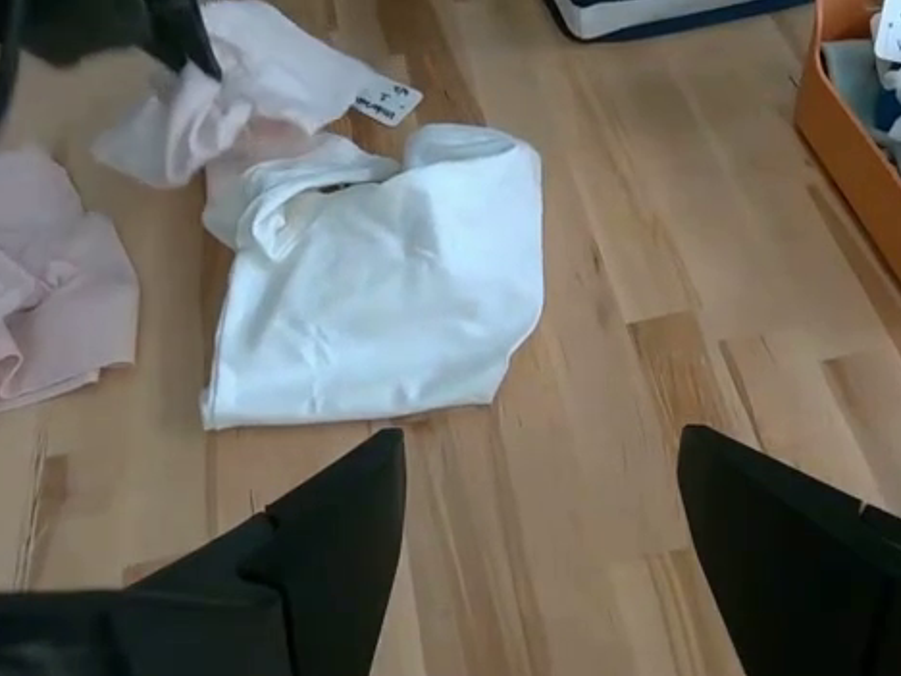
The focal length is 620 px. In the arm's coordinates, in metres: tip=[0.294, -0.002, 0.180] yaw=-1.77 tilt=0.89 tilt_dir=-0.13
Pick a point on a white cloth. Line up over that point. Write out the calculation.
White cloth: pixel (376, 286)
Going straight down, the gripper lands at: (555, 603)
Offset right in the image ≈ -0.085 m
Offset up in the image ≈ 0.150 m
Image right, in the arm's axes = (cos(yaw), sin(yaw)) = (cos(-1.77), sin(-1.77)) = (-0.198, -0.980)
Image up, in the arm's axes = (-sin(yaw), cos(yaw)) = (0.980, -0.198)
Move = offset right · image right + offset up · image up = -0.085 · (-0.198, -0.980) + 0.150 · (0.980, -0.198) = (0.164, 0.054) m
Target = tip + move = (0.294, -0.002) + (0.164, 0.054) = (0.458, 0.052) m
Distance to move = √(0.164² + 0.054²) = 0.173 m
Lined up before moving (within 0.02 m)? 0.173 ≥ 0.02, so no
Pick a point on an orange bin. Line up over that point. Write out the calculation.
Orange bin: pixel (886, 228)
Going straight down, the gripper lands at: (555, 603)
Offset right in the image ≈ 0.187 m
Offset up in the image ≈ 0.184 m
Image right, in the arm's axes = (cos(yaw), sin(yaw)) = (cos(-1.77), sin(-1.77)) = (-0.198, -0.980)
Image up, in the arm's axes = (-sin(yaw), cos(yaw)) = (0.980, -0.198)
Move = offset right · image right + offset up · image up = 0.187 · (-0.198, -0.980) + 0.184 · (0.980, -0.198) = (0.143, -0.220) m
Target = tip + move = (0.294, -0.002) + (0.143, -0.220) = (0.437, -0.222) m
Distance to move = √(0.143² + (-0.220)²) = 0.262 m
Lined up before moving (within 0.02 m)? 0.262 ≥ 0.02, so no
